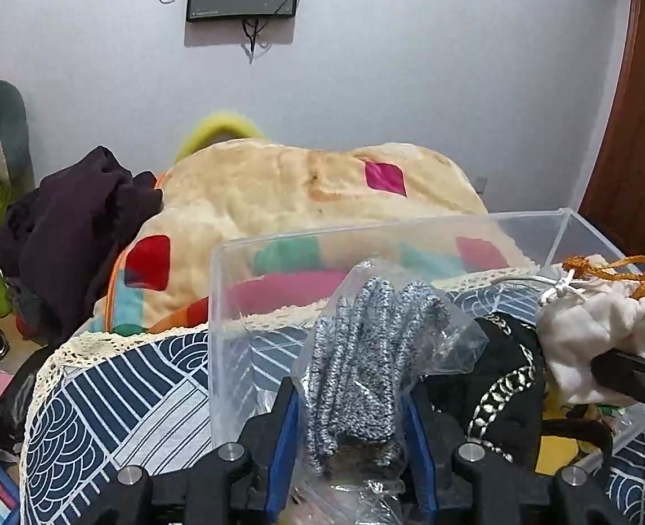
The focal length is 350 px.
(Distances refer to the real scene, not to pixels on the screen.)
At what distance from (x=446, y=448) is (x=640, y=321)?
0.364 feet

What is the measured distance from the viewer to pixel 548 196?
1869 millimetres

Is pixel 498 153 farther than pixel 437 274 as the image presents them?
Yes

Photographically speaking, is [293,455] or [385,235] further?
[385,235]

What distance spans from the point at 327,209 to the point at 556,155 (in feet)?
6.16

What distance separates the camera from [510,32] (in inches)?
48.56

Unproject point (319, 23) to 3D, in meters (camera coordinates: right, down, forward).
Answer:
(-0.035, -0.946, 1.135)

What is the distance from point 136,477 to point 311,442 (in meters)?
0.05

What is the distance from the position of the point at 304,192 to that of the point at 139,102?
1.03 meters

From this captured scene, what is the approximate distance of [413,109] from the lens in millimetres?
1421

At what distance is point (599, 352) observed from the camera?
109 millimetres

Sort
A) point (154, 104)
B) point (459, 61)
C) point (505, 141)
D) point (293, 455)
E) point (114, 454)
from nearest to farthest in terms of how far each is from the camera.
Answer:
point (293, 455), point (114, 454), point (154, 104), point (459, 61), point (505, 141)

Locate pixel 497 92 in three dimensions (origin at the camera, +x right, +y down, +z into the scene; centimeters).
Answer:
(83.9, -87.8, 141.9)

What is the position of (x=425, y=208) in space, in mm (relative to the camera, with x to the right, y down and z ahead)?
(190, -104, 625)

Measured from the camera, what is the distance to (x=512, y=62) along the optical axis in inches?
52.33

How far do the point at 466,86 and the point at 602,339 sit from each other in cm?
164.3

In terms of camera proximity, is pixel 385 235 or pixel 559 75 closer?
pixel 385 235

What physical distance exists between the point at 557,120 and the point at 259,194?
188.1 cm

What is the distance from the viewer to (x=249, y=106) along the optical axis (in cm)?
128.1

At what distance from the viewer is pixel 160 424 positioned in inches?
6.71

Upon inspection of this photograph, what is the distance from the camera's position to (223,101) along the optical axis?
1.25 metres

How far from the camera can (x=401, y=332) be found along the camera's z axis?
105 millimetres

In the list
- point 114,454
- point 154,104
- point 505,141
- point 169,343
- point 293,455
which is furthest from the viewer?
point 505,141
